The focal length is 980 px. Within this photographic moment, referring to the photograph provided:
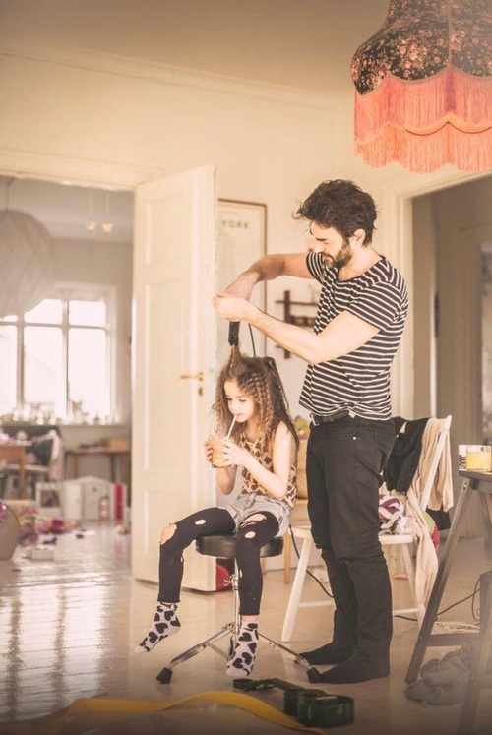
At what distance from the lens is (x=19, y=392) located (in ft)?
34.2

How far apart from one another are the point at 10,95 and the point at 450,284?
11.8 ft

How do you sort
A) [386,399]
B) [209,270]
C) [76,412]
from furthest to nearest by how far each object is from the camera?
1. [76,412]
2. [209,270]
3. [386,399]

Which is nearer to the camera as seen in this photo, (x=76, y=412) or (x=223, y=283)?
(x=223, y=283)

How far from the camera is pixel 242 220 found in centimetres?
591

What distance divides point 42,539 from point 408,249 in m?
3.40

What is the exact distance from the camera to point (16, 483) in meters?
9.73

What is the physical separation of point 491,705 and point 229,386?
4.34 ft

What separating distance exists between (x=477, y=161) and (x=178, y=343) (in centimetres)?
199

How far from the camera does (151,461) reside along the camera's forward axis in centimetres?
538

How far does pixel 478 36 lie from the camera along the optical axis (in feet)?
11.3

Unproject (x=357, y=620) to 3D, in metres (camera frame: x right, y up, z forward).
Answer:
(0.37, -0.84, 3.26)

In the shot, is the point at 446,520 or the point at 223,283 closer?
the point at 446,520

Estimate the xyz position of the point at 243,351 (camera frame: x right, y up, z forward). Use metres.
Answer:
(-0.01, 0.09, 5.85)

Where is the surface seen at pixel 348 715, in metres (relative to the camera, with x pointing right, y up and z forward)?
(0.29, -0.97, 2.72)

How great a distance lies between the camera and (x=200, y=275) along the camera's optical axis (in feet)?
16.6

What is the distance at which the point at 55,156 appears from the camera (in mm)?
5426

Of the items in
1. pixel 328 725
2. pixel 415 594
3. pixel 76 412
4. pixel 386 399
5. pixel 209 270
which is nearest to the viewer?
pixel 328 725

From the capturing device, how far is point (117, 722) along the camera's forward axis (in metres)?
2.72

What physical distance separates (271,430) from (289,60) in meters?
2.95

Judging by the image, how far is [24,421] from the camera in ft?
33.5

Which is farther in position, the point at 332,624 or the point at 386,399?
the point at 332,624

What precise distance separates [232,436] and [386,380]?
64 centimetres
